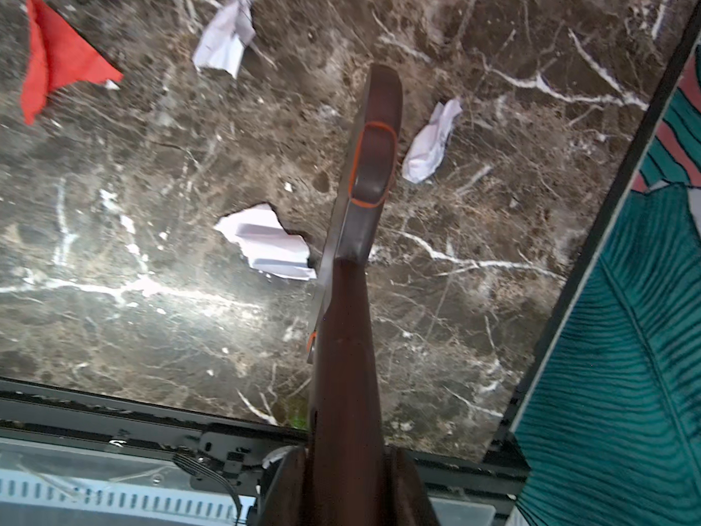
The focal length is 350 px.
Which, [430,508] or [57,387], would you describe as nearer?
[430,508]

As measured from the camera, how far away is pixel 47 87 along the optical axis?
0.254 m

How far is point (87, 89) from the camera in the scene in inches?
10.31

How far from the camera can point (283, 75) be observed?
0.935 ft

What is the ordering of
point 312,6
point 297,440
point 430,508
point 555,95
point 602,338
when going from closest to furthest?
1. point 430,508
2. point 312,6
3. point 555,95
4. point 297,440
5. point 602,338

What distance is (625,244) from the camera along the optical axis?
16.35 inches

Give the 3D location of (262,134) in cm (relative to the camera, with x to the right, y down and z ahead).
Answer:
(-7.5, -10.1, 29.3)

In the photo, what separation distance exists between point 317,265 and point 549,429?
36.0 centimetres

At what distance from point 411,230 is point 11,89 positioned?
0.334 meters

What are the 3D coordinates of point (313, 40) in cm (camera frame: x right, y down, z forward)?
(-3.1, -16.8, 28.3)

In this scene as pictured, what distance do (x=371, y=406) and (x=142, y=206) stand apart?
279 mm

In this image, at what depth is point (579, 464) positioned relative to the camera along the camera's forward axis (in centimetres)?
39.4

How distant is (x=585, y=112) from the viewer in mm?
343

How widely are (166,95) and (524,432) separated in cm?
55.1

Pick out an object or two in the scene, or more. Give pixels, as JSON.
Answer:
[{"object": "brown brush", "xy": [374, 164]}]

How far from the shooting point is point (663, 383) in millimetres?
341

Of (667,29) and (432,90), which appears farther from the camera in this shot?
(667,29)

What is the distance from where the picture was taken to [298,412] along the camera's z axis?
366 mm
